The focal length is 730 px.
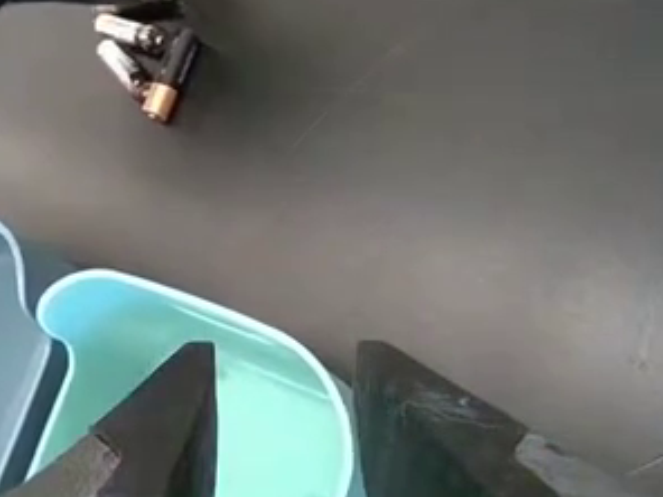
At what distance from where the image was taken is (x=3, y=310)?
1.261 feet

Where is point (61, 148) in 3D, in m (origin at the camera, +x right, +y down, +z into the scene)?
(-0.158, -0.059, 0.407)

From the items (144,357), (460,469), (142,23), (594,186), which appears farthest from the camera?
(142,23)

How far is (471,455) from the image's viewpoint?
0.072 meters

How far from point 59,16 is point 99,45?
0.050m

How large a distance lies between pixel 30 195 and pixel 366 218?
21.3 cm

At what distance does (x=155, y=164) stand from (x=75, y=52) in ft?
0.362

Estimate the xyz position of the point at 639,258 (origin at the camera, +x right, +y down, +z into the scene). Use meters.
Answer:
(0.103, 0.003, 0.270)

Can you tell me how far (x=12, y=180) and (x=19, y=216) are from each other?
0.026 meters

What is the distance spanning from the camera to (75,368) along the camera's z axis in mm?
289

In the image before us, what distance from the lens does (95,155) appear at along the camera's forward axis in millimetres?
393

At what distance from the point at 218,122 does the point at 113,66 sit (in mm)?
80

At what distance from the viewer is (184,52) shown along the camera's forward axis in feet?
1.224

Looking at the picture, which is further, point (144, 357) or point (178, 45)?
point (178, 45)

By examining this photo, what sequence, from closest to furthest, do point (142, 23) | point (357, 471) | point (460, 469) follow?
point (460, 469), point (357, 471), point (142, 23)

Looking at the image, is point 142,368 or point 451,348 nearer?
point 451,348

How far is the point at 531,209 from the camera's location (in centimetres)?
29.0

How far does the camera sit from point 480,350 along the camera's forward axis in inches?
11.13

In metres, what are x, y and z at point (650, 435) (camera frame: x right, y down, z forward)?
(0.101, 0.061, 0.254)

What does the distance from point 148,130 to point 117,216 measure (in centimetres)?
4.9

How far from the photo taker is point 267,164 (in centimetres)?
34.4

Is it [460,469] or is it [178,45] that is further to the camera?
[178,45]

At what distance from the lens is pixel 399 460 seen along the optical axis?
0.279 feet
